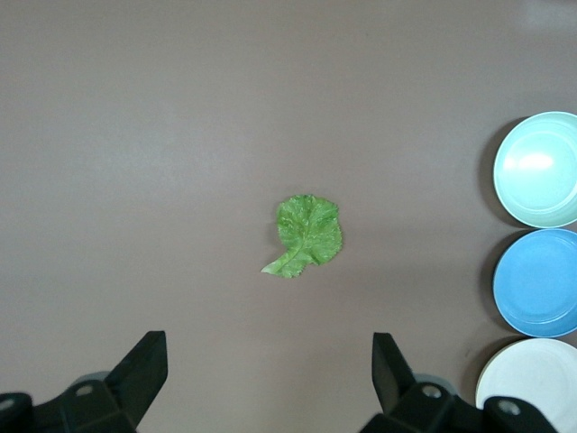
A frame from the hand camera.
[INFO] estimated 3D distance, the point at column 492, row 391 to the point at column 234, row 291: 20.2 inches.
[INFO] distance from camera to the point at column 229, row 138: 23.8 inches.
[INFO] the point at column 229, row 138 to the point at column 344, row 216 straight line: 9.6 inches.
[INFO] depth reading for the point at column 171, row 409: 25.6 inches.
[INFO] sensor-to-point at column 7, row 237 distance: 24.3 inches.
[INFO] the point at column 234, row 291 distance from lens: 24.8 inches.
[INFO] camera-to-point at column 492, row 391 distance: 25.3 inches.
